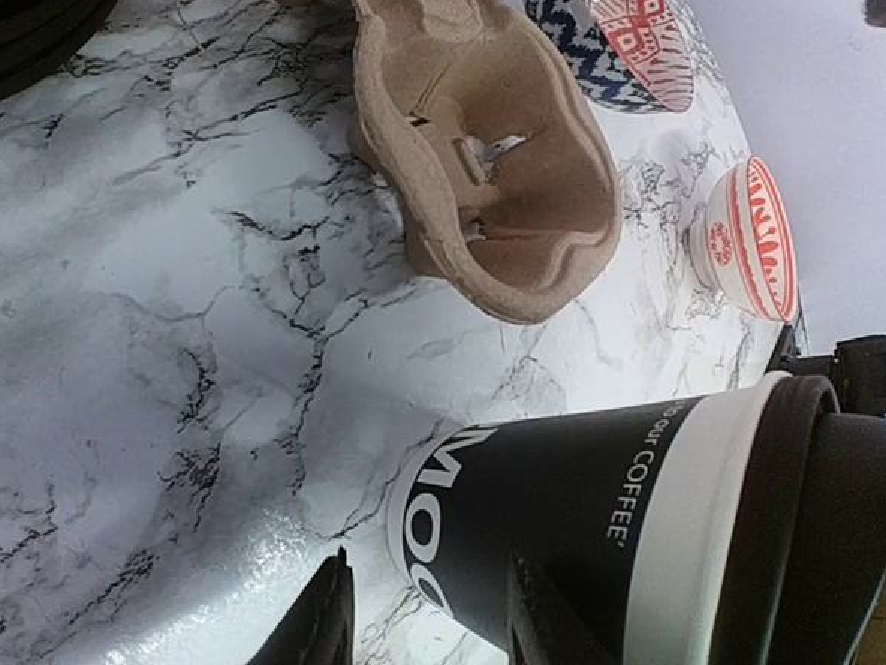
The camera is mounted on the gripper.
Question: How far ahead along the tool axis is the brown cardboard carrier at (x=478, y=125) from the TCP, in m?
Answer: 0.141m.

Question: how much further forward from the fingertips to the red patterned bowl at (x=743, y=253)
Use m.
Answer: 0.190m.

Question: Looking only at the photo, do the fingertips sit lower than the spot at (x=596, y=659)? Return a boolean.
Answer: False.

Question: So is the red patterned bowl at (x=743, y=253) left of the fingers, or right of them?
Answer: Right.

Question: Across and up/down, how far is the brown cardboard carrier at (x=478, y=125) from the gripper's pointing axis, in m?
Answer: Right 0.019m / up 0.077m.

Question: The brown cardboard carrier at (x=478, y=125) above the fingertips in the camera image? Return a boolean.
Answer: True.

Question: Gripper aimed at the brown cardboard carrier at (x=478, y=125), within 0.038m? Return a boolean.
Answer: False

